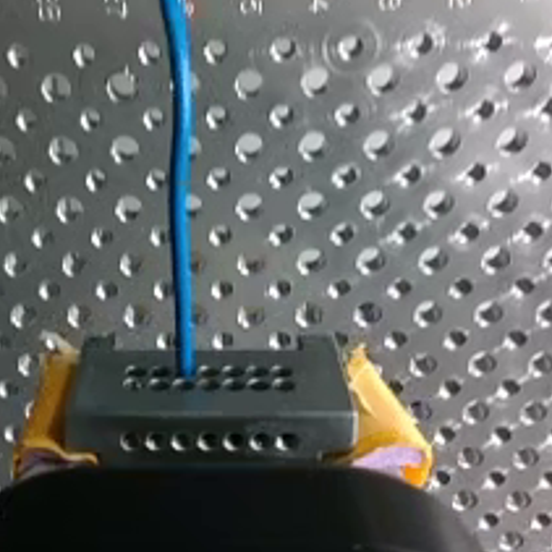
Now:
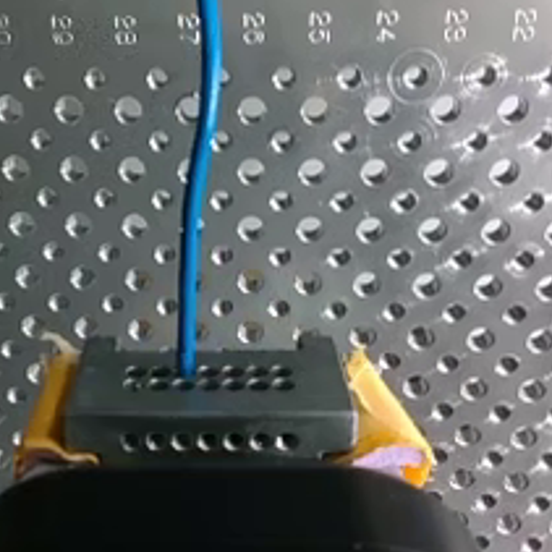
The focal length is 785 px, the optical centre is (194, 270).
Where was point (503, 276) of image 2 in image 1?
[448, 249]
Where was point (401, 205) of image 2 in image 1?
[342, 179]
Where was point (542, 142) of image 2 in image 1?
[482, 110]
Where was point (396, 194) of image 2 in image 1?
[337, 169]
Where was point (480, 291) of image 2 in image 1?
[428, 266]
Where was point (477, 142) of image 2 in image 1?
[416, 113]
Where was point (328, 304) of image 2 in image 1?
[272, 285]
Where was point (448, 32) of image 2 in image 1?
[383, 0]
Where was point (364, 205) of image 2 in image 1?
[305, 180]
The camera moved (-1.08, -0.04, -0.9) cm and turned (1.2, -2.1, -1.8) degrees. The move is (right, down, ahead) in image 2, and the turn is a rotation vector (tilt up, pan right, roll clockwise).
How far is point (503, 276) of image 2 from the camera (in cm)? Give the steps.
Match in image 1: (448, 249)
Lens distortion: small
With the camera's turn undone = (448, 249) rotated by (-1.2, 2.1, 1.8) degrees = (480, 274)
Shift in x = 480 - 503 = -23 px
Pixels from centre = 480 - 194 = 286 px
Depth = (focal length * move right - pixels from centre * move ahead) / shift = (785 * (-1.08) - 286 * (-0.9)) / (-23) = (-847.8 - (-257.4)) / (-23) = -590.4 / (-23) = 25.7 cm
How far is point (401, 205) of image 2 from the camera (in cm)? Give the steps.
Match in image 1: (342, 179)
Lens distortion: small
With the camera's turn undone = (342, 179) rotated by (-1.2, 2.1, 1.8) degrees = (374, 200)
Shift in x = 374 - 401 = -27 px
Pixels from centre = 374 - 194 = 180 px
Depth = (focal length * move right - pixels from centre * move ahead) / shift = (785 * (-1.08) - 180 * (-0.9)) / (-27) = (-847.8 - (-162)) / (-27) = -685.8 / (-27) = 25.4 cm
